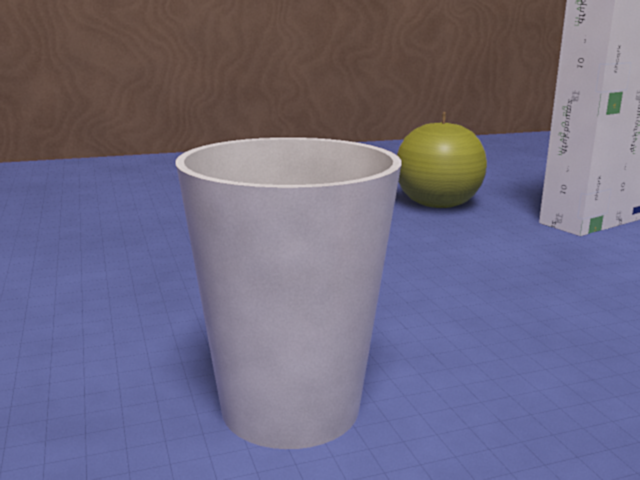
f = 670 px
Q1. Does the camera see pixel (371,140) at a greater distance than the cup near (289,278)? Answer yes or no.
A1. Yes.

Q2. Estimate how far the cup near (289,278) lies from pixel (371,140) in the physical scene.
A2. roughly 0.676m

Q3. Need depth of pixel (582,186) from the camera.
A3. Estimated at 0.522m.

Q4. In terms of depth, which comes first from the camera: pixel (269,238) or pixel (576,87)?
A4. The nearer one is pixel (269,238).

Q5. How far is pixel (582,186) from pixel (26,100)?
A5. It comes to 0.585m.

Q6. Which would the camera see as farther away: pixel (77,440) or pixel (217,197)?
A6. pixel (77,440)

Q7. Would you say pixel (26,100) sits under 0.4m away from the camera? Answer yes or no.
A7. No.

